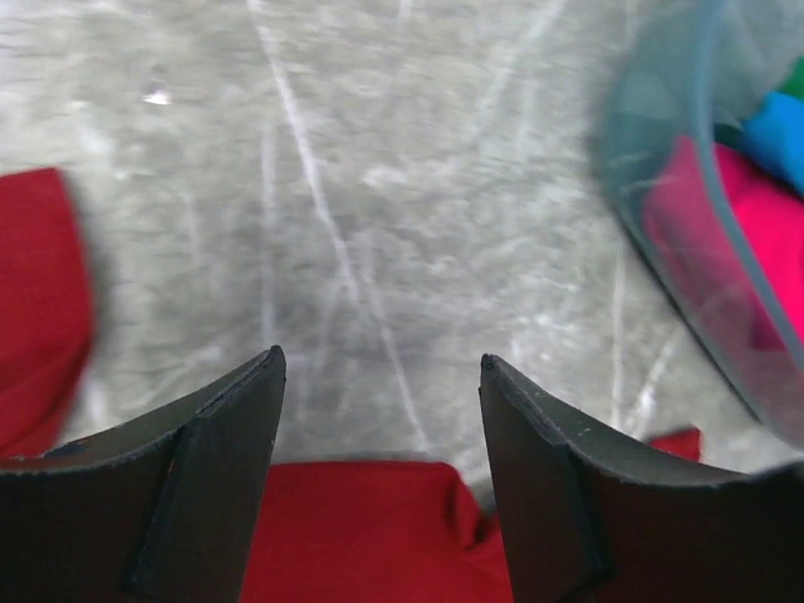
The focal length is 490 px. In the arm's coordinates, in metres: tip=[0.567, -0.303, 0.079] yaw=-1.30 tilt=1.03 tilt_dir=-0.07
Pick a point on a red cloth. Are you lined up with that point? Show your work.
Red cloth: at (45, 310)
Where the gripper would land if lowered vertically: (319, 355)
Error right in the image ≈ -0.092 m
Error up in the image ≈ 0.014 m
Image right, in the arm's axes = (cos(yaw), sin(yaw)) = (cos(-1.30), sin(-1.30)) = (0.267, -0.964)
Image up, in the arm's axes = (-sin(yaw), cos(yaw)) = (0.964, 0.267)
Move = error right * image right + error up * image up = -0.092 * (0.267, -0.964) + 0.014 * (0.964, 0.267) = (-0.011, 0.092) m
Target = tip + move = (0.567, -0.303) + (-0.011, 0.092) = (0.556, -0.211) m
Distance to move = sqrt((-0.011)^2 + 0.092^2) = 0.093 m
Lined up (within 0.02 m)? 0.093 >= 0.02, so no
